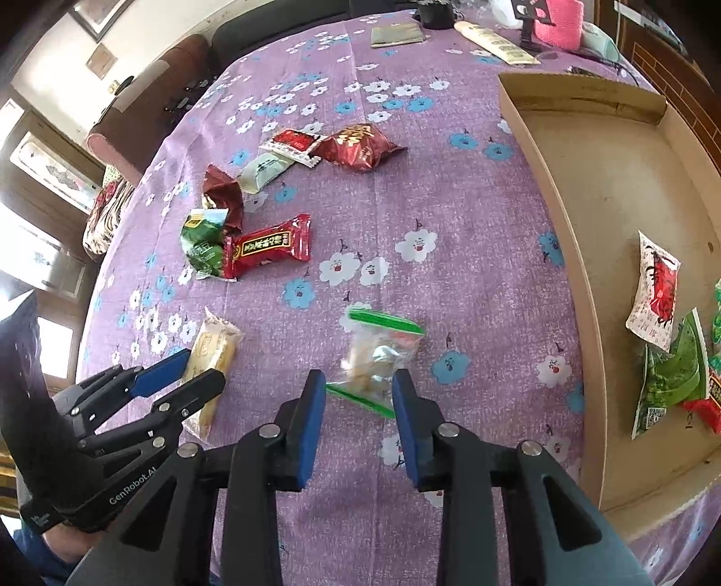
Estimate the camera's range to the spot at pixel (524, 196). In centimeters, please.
It's roughly 15.2 cm from the lens.
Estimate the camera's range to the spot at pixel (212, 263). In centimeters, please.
It's roughly 18.6 cm from the lens.
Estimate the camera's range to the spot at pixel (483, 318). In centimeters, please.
It's roughly 13.9 cm from the lens.
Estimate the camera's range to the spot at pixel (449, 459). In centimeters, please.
It's roughly 6.6 cm from the lens.
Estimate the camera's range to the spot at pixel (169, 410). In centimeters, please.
It's roughly 11.9 cm from the lens.
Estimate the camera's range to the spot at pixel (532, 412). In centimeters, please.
It's roughly 11.6 cm from the lens.
